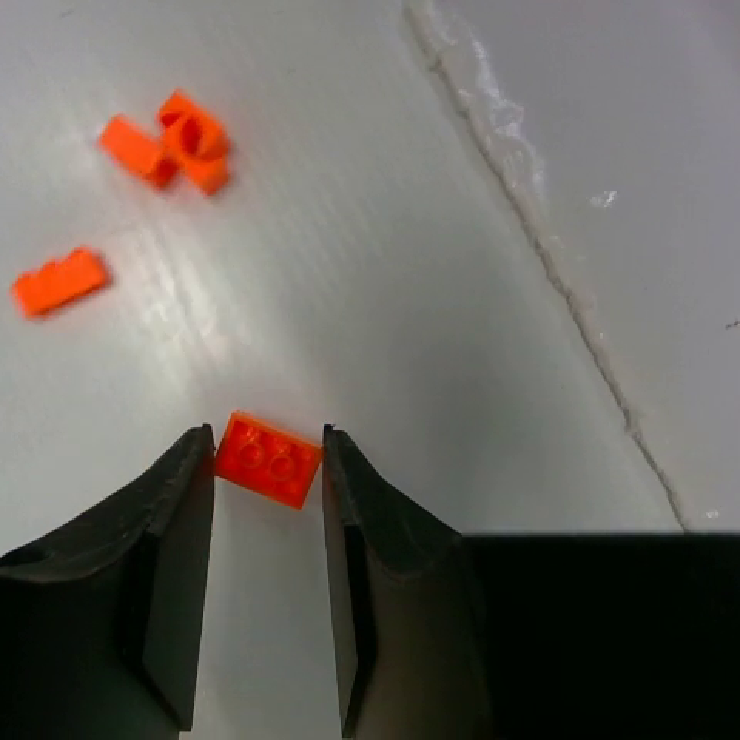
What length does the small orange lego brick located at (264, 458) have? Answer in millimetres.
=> 24mm
